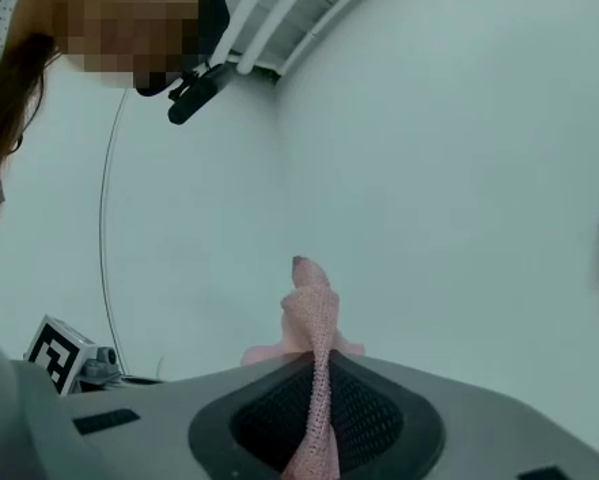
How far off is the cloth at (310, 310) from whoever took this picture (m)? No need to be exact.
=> Approximately 0.12 metres.
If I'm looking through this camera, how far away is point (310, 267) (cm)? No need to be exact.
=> Approximately 15 centimetres.
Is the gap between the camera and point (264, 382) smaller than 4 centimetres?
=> No.
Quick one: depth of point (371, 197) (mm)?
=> Approximately 651 millimetres.
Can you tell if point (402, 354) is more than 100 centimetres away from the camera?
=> No.
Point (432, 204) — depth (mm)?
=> Approximately 486 millimetres.
